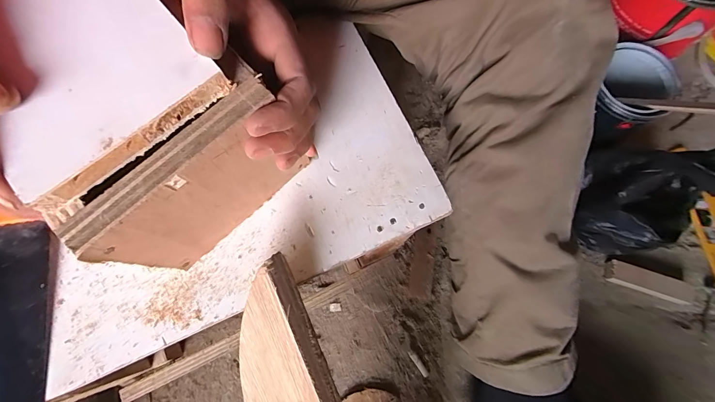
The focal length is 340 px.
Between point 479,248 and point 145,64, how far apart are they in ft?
0.986

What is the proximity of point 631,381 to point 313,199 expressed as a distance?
0.478 meters

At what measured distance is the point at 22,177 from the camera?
149 mm

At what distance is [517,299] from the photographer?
0.325m

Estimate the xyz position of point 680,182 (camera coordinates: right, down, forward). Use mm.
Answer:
(411, -24, 430)

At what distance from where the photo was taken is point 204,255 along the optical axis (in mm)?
257

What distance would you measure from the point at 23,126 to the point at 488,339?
0.397 m

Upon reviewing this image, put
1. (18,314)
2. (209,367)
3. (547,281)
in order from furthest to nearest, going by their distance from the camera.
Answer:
1. (209,367)
2. (547,281)
3. (18,314)

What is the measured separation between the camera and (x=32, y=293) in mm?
244

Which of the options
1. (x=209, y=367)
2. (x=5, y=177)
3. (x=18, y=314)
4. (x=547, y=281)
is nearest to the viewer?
(x=5, y=177)

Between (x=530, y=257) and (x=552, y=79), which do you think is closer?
(x=552, y=79)

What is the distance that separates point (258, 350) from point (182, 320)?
0.060 meters

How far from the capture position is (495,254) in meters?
0.322

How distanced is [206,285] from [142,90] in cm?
14.7

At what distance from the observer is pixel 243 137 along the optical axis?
0.589 feet

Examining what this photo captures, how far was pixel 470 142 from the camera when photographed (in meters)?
0.321

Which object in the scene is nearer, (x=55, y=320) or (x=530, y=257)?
(x=55, y=320)

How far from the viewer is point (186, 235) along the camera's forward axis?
0.704ft

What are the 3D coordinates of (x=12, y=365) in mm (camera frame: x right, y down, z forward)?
(-238, 114, 233)

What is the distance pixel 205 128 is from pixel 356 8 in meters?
0.193

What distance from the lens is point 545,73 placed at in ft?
0.904

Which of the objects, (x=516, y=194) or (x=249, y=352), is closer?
(x=249, y=352)

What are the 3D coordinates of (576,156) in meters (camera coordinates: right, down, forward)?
(0.184, -0.037, 0.284)
